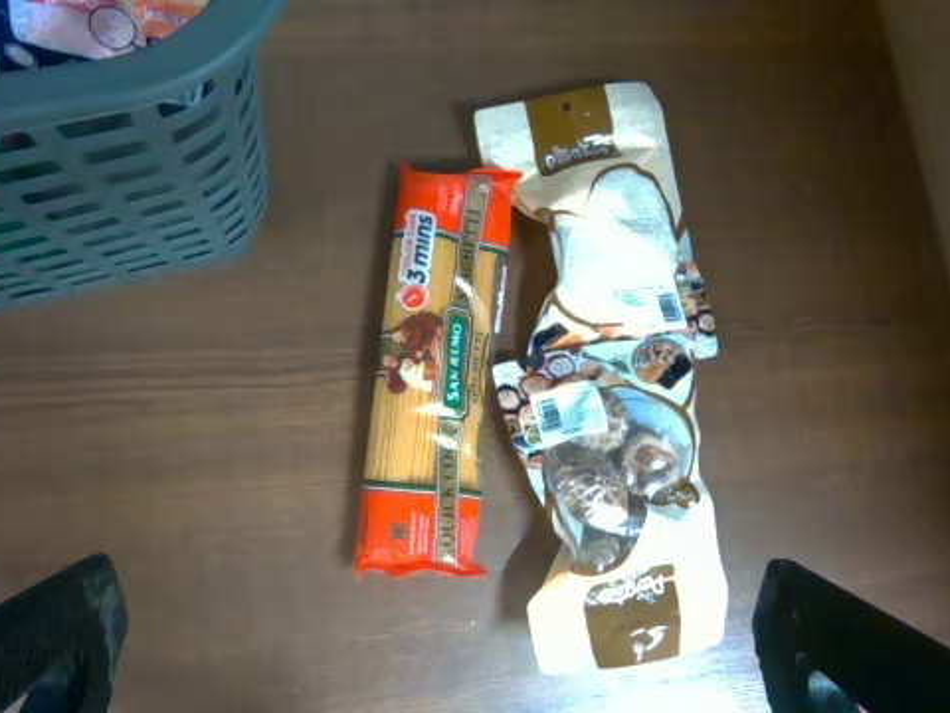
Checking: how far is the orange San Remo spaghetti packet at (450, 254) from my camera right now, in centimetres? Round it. 46
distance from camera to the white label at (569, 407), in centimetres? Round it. 46
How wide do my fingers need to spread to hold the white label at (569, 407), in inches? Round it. 2
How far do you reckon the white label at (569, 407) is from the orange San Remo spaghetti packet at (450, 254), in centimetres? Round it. 14
